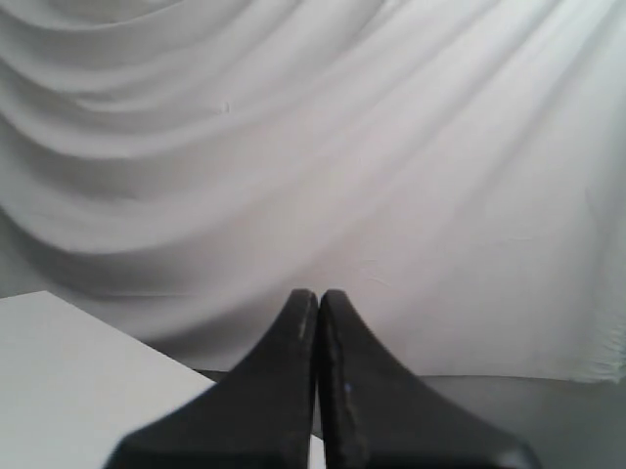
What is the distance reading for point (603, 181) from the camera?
2.679ft

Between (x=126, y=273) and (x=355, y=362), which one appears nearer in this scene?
(x=355, y=362)

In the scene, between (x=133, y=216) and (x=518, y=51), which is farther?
(x=133, y=216)

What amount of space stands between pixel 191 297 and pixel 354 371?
0.976m

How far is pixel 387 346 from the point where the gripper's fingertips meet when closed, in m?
0.875

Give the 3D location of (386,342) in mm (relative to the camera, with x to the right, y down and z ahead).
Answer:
(147, 249, 953)

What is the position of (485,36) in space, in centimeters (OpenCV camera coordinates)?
(30.2, -31.3, 84.7)

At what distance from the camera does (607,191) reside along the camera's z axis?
816 millimetres

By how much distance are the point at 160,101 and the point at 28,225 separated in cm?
41.6

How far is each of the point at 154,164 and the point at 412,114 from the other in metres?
0.507

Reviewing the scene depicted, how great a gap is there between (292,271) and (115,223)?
0.388 m

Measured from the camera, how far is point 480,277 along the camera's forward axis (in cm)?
89.0

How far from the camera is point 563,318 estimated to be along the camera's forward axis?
85.1 cm

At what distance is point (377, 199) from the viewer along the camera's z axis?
0.920 meters

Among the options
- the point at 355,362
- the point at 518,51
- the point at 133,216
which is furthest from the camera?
the point at 133,216

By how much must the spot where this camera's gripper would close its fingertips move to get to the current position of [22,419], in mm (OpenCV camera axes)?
(-380, 232, 514)

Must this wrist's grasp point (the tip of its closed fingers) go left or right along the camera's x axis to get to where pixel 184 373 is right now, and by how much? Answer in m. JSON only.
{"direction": "left", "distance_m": 0.215}

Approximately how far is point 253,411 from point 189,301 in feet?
3.245

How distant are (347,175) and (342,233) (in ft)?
0.371

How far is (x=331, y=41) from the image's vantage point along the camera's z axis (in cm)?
89.9

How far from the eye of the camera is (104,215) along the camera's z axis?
3.366ft

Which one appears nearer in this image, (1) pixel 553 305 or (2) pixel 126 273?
(1) pixel 553 305

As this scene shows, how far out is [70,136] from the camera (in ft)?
3.268

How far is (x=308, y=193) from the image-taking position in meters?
0.941

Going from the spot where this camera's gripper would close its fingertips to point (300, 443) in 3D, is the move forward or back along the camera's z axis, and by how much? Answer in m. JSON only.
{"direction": "back", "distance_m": 0.063}

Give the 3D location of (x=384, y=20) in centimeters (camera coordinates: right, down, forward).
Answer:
(13.2, -35.6, 88.0)

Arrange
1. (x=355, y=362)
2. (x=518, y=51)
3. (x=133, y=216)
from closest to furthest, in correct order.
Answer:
(x=355, y=362), (x=518, y=51), (x=133, y=216)
